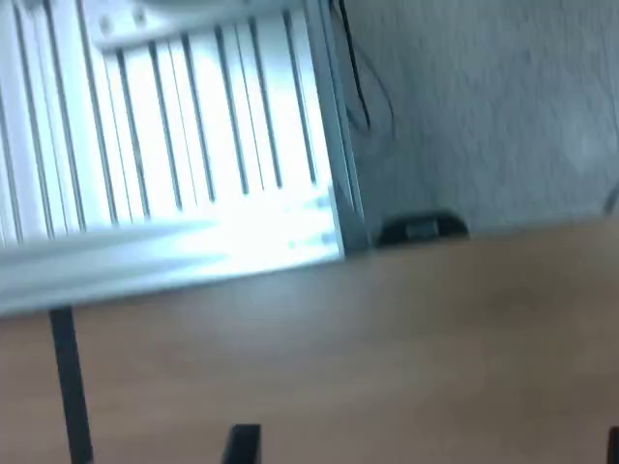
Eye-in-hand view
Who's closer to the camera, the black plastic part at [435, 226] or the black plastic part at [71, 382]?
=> the black plastic part at [71, 382]
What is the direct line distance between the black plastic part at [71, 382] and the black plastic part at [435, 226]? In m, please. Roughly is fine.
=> 0.51 metres
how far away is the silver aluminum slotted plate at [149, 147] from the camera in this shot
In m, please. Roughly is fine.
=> 0.52 metres
